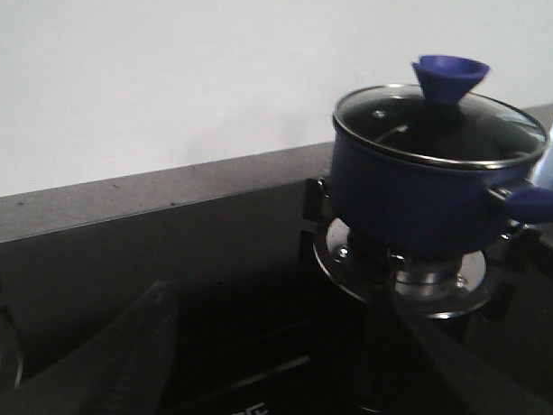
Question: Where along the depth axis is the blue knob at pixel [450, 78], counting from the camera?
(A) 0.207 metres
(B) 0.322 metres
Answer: B

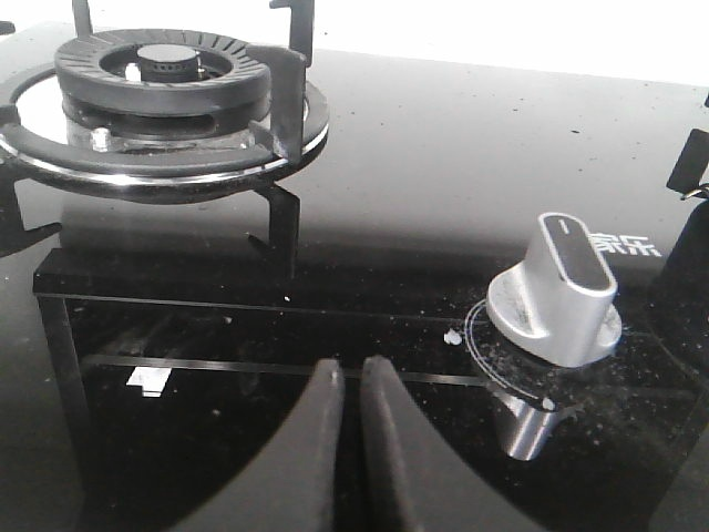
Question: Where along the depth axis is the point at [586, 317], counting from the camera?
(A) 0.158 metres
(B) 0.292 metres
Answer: A

